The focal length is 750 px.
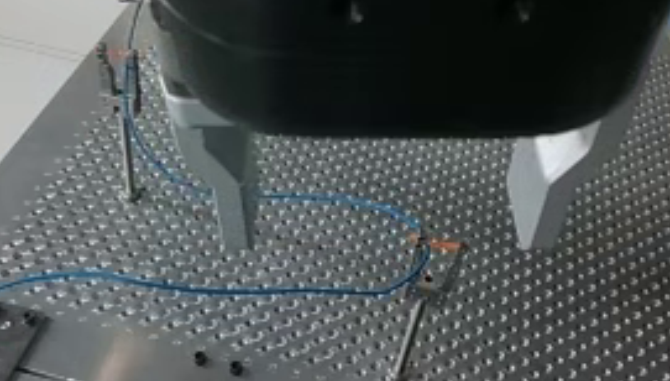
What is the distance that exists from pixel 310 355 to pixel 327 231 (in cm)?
13.8

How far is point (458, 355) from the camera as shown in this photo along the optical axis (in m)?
0.635

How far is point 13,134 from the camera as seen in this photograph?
175.7 centimetres

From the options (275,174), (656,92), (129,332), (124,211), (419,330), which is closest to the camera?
(129,332)

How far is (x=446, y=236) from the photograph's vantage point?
0.732m

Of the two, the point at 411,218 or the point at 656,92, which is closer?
the point at 411,218

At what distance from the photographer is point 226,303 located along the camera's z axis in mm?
643

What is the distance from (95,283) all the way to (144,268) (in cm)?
4.3

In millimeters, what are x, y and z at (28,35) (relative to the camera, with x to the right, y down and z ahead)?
(-797, -402, 1948)

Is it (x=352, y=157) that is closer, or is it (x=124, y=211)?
(x=124, y=211)

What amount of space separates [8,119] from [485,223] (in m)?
1.410

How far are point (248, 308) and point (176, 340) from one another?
6.6 centimetres

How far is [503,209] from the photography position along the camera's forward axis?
76.7 cm

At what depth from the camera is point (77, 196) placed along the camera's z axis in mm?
709

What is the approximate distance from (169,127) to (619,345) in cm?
48.7

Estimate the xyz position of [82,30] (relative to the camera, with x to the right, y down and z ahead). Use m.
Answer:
(-0.641, -0.405, 1.902)

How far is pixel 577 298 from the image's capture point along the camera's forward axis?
0.695m

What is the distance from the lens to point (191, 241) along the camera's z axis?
2.255ft

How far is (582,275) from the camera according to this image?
2.349 ft

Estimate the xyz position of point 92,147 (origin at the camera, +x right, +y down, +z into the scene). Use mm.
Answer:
(-245, -44, 759)

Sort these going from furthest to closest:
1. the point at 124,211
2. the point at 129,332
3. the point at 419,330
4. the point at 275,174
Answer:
1. the point at 275,174
2. the point at 124,211
3. the point at 419,330
4. the point at 129,332

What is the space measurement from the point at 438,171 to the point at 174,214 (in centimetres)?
27.9
